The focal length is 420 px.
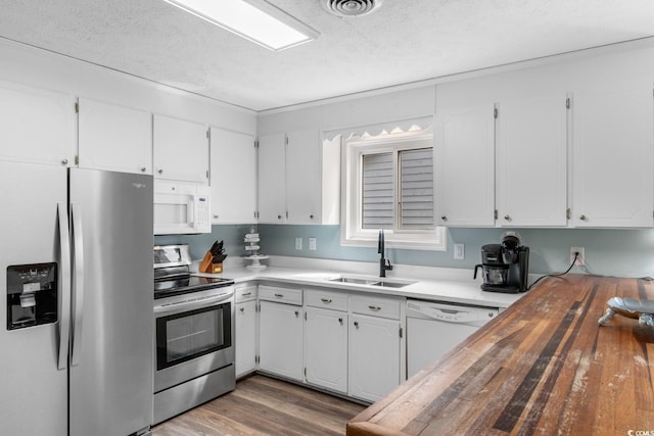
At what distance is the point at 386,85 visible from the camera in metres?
3.23

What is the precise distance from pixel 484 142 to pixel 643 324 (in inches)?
67.4

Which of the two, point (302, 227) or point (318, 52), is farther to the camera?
point (302, 227)

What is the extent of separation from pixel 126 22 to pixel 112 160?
1061 mm

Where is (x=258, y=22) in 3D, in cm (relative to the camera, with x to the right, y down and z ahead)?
(-36, -101, 216)

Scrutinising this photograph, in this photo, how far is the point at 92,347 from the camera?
223cm

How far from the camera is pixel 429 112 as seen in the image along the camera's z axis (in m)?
3.11

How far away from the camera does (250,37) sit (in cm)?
231

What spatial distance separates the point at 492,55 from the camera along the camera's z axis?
2625mm

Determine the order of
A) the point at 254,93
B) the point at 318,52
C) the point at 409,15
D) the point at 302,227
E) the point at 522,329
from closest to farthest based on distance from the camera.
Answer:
the point at 522,329 → the point at 409,15 → the point at 318,52 → the point at 254,93 → the point at 302,227

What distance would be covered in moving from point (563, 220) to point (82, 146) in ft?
10.3

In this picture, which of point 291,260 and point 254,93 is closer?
point 254,93

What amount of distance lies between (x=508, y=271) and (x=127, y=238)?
7.71ft

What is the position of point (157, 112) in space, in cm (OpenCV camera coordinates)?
(-131, -82, 323)

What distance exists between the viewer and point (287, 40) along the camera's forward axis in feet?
7.80

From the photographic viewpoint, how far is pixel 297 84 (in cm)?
322

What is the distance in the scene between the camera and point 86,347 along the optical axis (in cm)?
221

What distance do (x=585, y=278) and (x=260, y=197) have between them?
2778mm

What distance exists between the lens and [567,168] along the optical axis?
2.56 meters

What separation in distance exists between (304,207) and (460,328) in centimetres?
176

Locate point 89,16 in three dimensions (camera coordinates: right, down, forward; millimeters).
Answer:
(-1215, -1029, 2129)

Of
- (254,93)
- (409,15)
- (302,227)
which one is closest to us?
(409,15)

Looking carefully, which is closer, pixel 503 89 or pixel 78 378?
pixel 78 378
